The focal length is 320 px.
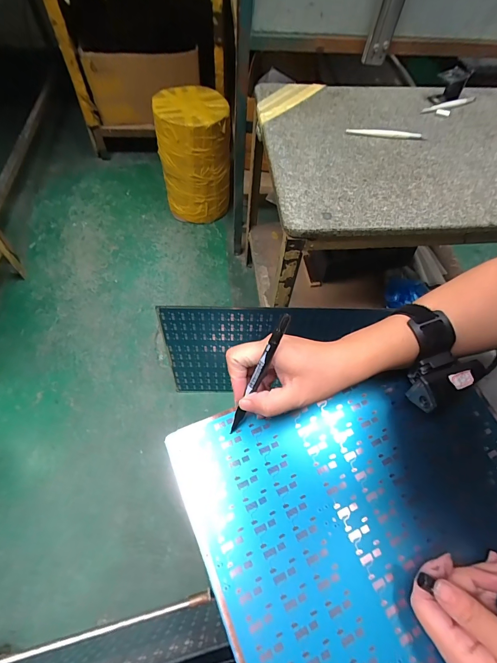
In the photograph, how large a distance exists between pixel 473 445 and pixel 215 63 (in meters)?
1.240

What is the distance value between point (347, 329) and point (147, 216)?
32.65 inches

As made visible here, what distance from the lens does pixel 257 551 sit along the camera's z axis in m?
0.279

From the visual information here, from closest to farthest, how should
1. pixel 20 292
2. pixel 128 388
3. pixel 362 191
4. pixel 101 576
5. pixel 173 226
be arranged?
pixel 362 191
pixel 101 576
pixel 128 388
pixel 20 292
pixel 173 226

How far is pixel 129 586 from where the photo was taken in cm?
64.1

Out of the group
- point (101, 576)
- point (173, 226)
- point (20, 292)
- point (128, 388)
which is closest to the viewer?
point (101, 576)

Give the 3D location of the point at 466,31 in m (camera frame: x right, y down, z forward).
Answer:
(0.435, -0.599, 0.644)

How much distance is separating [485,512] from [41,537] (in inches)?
31.67

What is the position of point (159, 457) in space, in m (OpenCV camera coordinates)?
(-0.210, 0.297, 0.758)

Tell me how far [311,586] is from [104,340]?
80.7 cm

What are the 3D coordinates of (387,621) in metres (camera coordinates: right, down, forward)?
(0.113, 0.237, 0.263)

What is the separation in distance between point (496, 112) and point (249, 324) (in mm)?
647

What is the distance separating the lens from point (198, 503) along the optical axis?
29.1 centimetres

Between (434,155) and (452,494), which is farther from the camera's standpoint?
(434,155)

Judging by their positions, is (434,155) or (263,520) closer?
(263,520)

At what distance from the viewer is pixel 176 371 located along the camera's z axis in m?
0.770

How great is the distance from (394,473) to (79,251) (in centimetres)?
107.7

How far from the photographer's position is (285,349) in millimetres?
276

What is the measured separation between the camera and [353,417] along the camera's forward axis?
331mm

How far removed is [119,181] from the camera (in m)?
1.222

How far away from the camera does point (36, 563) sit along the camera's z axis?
657 mm

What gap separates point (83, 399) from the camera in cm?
82.0

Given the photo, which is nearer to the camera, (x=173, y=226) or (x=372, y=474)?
(x=372, y=474)
